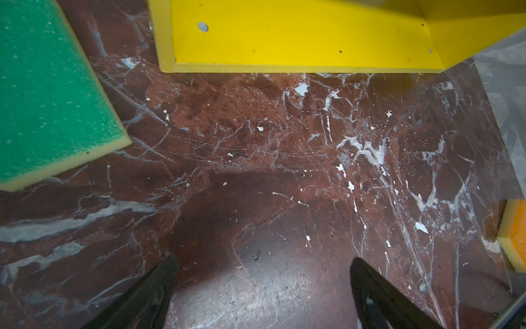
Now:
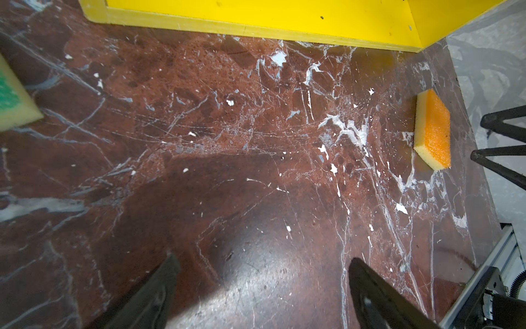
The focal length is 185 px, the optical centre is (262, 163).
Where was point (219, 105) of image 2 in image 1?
[251, 131]
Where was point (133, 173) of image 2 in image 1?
[187, 185]
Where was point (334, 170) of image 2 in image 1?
[351, 187]
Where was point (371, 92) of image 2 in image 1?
[388, 114]
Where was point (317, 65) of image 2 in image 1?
[336, 92]
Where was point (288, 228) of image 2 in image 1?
[308, 237]
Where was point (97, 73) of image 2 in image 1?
[165, 109]
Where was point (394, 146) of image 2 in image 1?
[413, 165]
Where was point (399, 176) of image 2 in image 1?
[418, 195]
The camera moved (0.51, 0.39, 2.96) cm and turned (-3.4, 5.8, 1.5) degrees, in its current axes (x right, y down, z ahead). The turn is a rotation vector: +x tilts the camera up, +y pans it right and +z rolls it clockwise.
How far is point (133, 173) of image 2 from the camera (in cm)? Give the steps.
Same point in image 1: (187, 185)
Lens distortion: small
Without the rotation = (187, 185) rotated by (3.4, -5.8, -1.5) degrees = (165, 177)
Disparity in x = 165 - 133 = 32 px
Pixels from centre = 165 - 262 = -97 px
Depth = (focal length · move right - pixels from centre · move ahead) / disparity = (185 · 0.51 - (-97) · 2.96) / 32 = (94.35 - (-287.12)) / 32 = 381.47 / 32 = 11.9 cm
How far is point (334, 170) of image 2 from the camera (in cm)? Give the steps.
Same point in image 1: (351, 187)
Lens distortion: small
Without the rotation = (351, 187) rotated by (3.4, -5.8, -1.5) degrees = (329, 173)
Disparity in x = 329 - 334 = -5 px, too small to triangulate
Depth ≈ 20.3 cm
